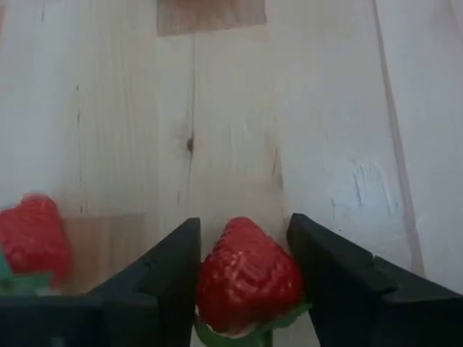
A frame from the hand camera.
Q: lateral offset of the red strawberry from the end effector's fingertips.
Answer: Left: 0.3 centimetres.
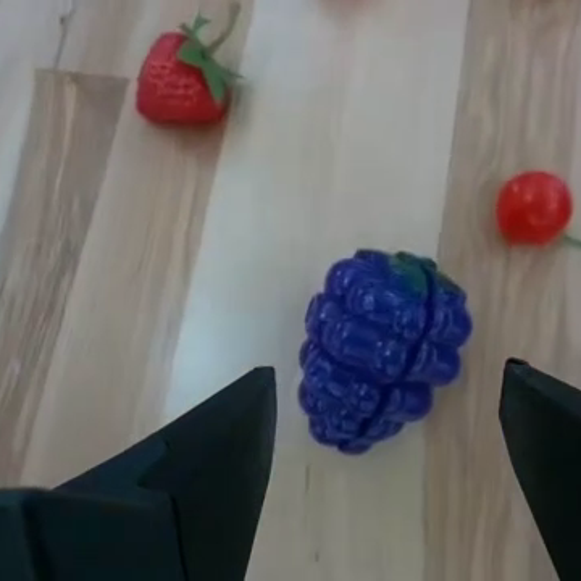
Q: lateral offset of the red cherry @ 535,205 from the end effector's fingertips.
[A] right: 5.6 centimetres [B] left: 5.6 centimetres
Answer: A
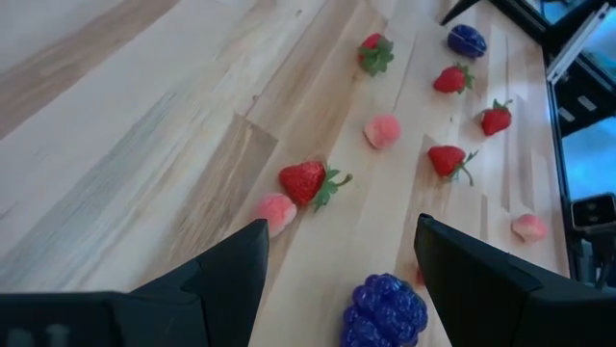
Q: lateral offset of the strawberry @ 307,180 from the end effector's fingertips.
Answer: Left: 1.3 centimetres.
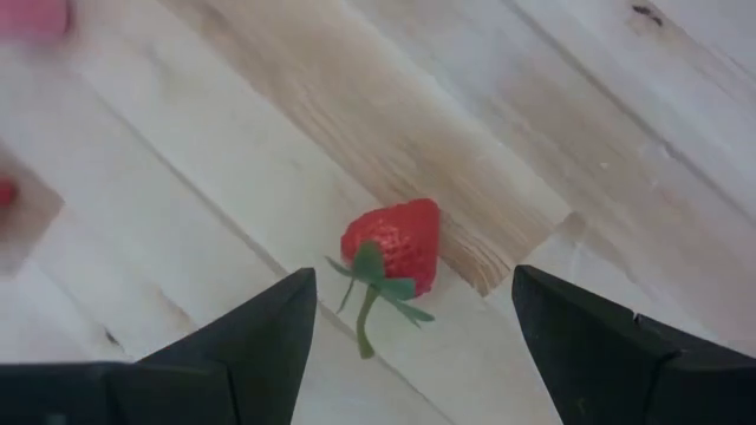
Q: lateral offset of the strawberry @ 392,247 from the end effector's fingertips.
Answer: Left: 0.7 centimetres.
